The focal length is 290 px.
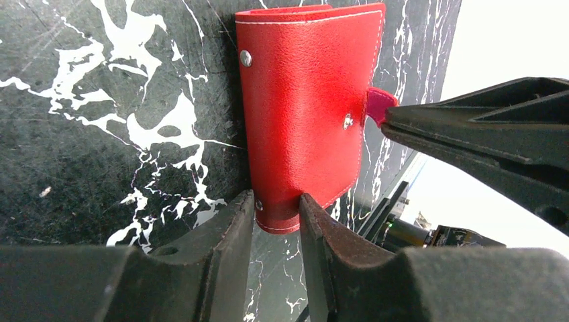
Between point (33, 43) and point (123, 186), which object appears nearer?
point (33, 43)

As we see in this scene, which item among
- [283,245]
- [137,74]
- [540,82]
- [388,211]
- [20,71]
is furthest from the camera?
[388,211]

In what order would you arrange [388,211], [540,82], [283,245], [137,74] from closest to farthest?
[137,74]
[540,82]
[283,245]
[388,211]

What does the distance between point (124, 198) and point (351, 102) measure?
10.9 centimetres

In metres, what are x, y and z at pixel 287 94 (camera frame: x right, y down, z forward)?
(0.003, -0.028, 0.116)

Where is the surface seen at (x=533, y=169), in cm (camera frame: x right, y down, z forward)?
(10.6, 0.2, 12.0)

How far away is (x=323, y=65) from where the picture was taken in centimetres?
11.8

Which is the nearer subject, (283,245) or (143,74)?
(143,74)

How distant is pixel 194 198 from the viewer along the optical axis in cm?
13.1

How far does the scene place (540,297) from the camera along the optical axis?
0.100 feet

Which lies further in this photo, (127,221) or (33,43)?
(127,221)

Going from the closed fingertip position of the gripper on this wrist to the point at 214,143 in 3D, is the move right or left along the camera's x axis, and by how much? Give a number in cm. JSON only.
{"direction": "left", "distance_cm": 2.7}

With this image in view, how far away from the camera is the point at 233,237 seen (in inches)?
3.57

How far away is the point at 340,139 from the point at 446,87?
0.48 metres

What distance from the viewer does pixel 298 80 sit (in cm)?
11.5

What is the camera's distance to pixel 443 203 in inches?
27.03

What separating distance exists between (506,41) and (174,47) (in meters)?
0.53

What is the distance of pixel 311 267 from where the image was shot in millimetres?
97

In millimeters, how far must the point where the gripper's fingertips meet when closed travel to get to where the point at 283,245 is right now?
77

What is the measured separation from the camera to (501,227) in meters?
0.62

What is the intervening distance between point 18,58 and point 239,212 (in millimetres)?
79

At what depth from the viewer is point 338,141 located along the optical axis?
14.9cm

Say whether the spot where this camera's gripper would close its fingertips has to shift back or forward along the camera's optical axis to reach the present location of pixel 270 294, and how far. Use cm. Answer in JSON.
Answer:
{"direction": "forward", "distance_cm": 7.1}

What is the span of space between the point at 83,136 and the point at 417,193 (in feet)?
2.10

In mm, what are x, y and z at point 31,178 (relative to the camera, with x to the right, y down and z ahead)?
(-70, 4, 81)

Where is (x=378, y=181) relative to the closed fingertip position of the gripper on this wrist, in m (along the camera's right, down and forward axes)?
(0.125, 0.004, 0.211)

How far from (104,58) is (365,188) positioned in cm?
29.1
